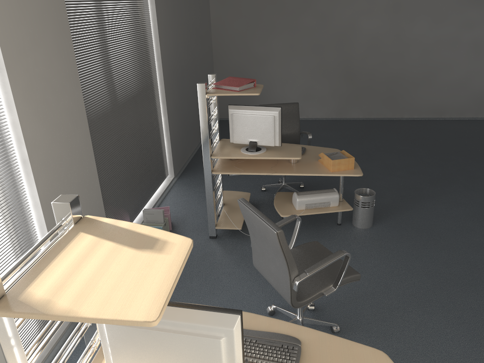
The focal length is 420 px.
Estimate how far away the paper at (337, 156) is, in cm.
399.1
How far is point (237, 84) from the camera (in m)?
3.830
